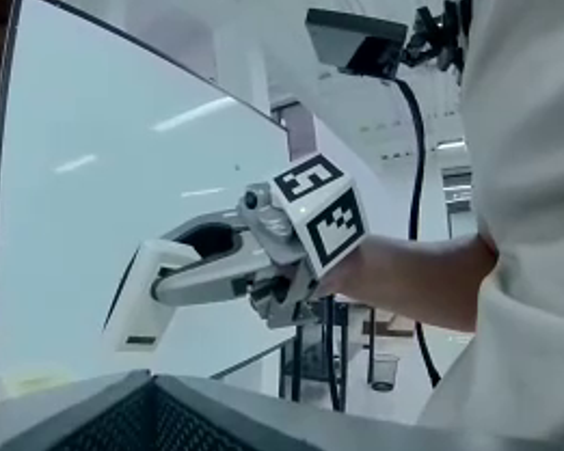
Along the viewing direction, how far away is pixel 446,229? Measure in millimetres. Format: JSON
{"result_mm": 4892}
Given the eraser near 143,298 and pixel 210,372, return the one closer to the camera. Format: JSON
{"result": "eraser near 143,298"}
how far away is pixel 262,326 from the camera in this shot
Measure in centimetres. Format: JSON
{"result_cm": 113.1}
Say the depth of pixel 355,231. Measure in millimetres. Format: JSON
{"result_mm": 304}
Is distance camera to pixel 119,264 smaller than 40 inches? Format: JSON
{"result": true}
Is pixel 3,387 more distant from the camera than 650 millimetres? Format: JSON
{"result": false}
